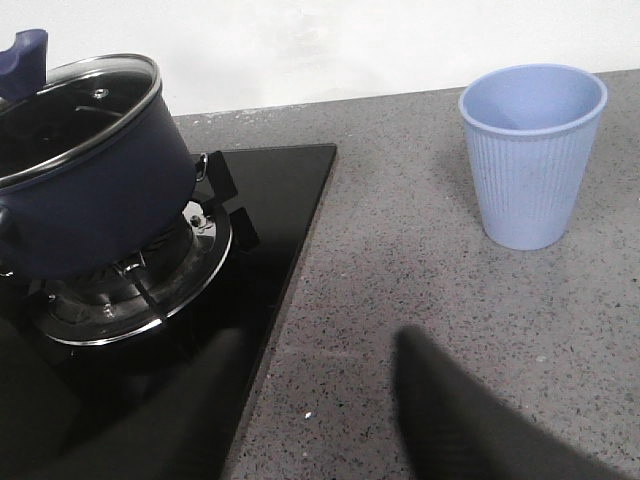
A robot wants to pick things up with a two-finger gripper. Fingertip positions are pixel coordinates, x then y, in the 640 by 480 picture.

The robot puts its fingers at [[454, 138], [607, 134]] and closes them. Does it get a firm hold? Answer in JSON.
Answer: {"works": true}

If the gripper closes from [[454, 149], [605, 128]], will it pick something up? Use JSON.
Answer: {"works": true}

